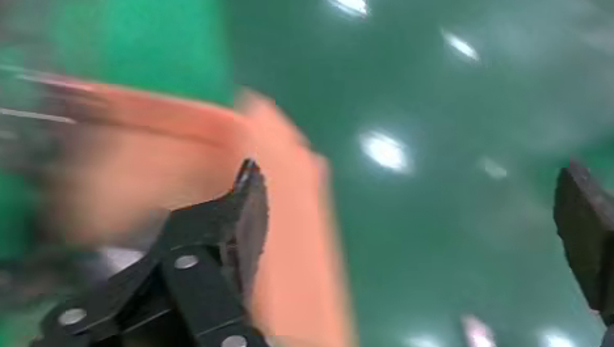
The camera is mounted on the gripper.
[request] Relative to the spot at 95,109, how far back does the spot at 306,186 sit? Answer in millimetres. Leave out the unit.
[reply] 142
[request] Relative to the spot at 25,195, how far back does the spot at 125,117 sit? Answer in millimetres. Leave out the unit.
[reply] 81
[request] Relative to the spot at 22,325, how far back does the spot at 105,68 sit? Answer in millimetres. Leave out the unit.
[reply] 154
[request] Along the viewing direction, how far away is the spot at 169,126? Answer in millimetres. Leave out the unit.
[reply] 627
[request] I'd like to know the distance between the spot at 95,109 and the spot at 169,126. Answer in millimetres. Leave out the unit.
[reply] 76
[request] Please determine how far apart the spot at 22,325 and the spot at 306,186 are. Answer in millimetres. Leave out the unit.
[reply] 349
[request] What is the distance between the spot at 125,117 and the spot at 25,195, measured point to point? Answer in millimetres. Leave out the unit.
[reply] 125
